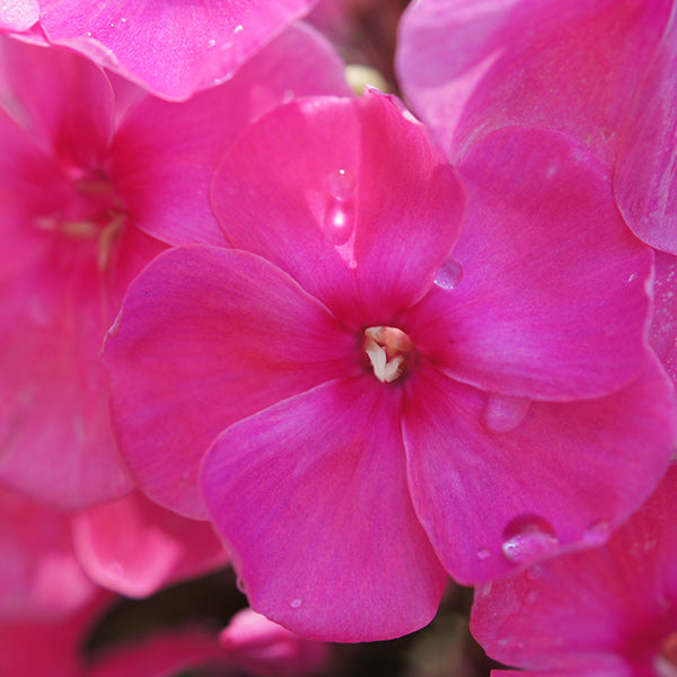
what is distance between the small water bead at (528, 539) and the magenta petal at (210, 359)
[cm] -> 1.9
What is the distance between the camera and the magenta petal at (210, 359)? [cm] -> 7.4
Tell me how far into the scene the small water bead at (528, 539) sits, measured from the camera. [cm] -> 6.9
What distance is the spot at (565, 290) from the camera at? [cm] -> 6.9
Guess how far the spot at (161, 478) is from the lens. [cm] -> 7.5
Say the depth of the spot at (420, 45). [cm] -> 6.6
